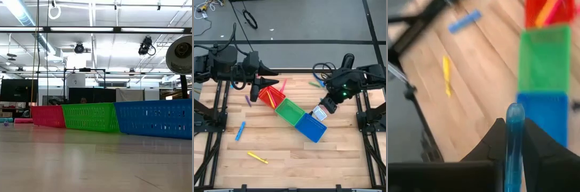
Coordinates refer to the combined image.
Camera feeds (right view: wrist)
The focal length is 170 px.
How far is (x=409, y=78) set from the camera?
2.236 feet

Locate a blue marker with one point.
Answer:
[513, 140]

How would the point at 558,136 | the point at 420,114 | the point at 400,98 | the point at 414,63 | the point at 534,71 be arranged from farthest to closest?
the point at 400,98
the point at 414,63
the point at 420,114
the point at 534,71
the point at 558,136

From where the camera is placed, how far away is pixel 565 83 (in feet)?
1.203

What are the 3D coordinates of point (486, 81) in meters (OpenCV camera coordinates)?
(0.010, -0.044, 0.518)

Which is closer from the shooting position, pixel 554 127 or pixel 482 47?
pixel 554 127

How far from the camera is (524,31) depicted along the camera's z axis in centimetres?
41.9

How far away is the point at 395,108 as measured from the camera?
750mm

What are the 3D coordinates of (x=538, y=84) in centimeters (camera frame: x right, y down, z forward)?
(14.3, -3.0, 44.2)

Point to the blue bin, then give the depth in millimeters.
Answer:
[544,114], 425 millimeters

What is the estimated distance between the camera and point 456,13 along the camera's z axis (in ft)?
2.013

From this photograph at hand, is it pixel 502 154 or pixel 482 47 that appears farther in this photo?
pixel 482 47

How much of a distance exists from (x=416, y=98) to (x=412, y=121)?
8.6cm

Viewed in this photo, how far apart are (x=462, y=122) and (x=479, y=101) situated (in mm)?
87

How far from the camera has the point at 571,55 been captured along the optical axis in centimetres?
41.4

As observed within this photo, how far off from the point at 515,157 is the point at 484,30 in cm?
51.7

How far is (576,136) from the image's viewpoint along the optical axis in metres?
0.386

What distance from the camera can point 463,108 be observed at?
1.785 feet

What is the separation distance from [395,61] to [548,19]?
59.0 centimetres
